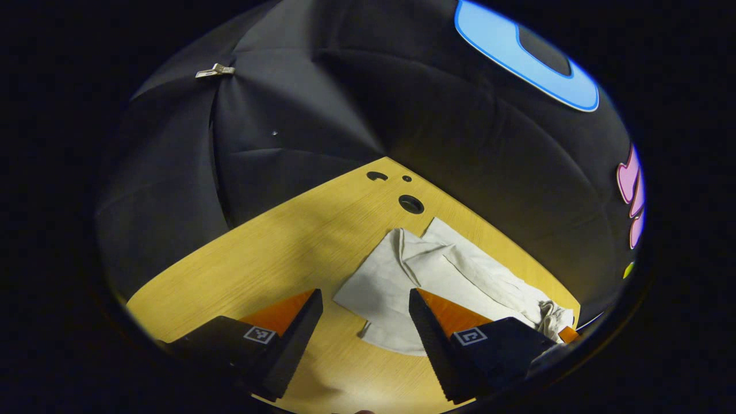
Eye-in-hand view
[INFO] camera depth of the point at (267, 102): 15.9 inches.
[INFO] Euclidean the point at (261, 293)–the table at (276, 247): 4.1 inches.
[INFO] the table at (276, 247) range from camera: 12.0 inches.
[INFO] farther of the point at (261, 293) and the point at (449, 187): The point at (449, 187).
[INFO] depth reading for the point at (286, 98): 16.0 inches.
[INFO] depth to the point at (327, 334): 8.2 inches.
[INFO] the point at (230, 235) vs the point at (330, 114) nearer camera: The point at (230, 235).
